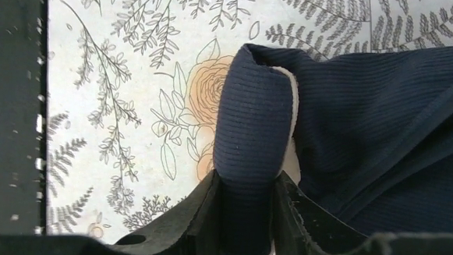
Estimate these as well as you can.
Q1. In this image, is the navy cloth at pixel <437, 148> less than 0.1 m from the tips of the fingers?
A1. yes

